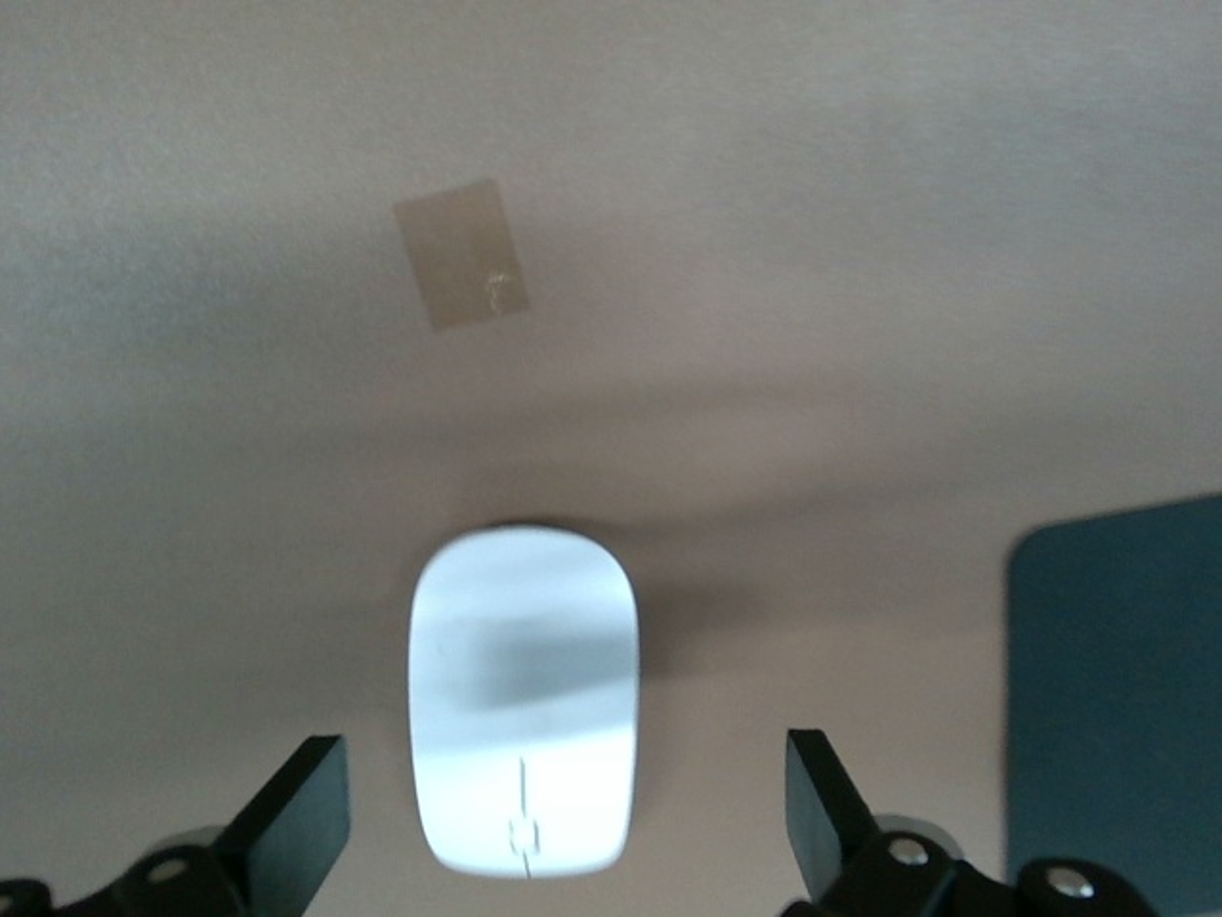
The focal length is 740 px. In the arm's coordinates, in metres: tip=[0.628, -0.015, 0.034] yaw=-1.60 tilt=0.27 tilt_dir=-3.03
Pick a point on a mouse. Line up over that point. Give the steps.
Mouse: at (524, 631)
Spot straight below the gripper: (572, 672)
Offset right in the image: about -0.012 m
Offset up in the image: about 0.011 m
Image right, in the arm's axes = (cos(yaw), sin(yaw)) = (cos(-1.60), sin(-1.60)) = (-0.029, -1.000)
Image up, in the arm's axes = (-sin(yaw), cos(yaw)) = (1.000, -0.029)
Move = offset right * image right + offset up * image up = -0.012 * (-0.029, -1.000) + 0.011 * (1.000, -0.029) = (0.011, 0.012) m
New position = tip + move = (0.628, -0.015) + (0.011, 0.012) = (0.639, -0.003) m
Distance to move = sqrt(0.011^2 + 0.012^2) = 0.016 m
Lined up already (within 0.02 m)? 0.016 < 0.02, so yes
